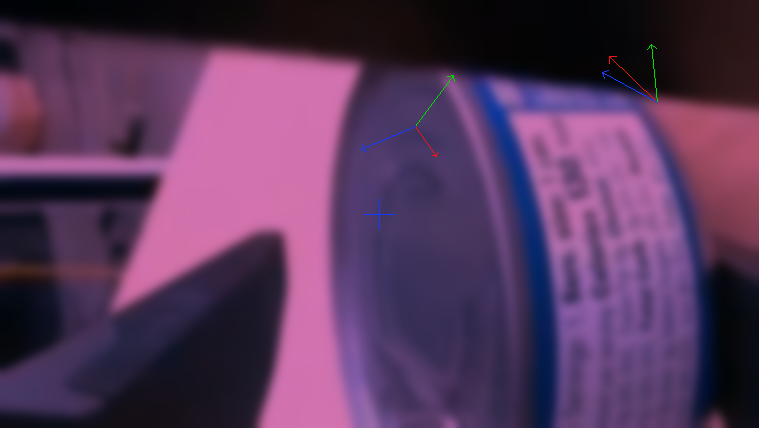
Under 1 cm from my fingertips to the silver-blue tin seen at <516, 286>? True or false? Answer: false
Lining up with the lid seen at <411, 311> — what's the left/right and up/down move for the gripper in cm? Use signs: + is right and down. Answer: (-1.2, +1.1)
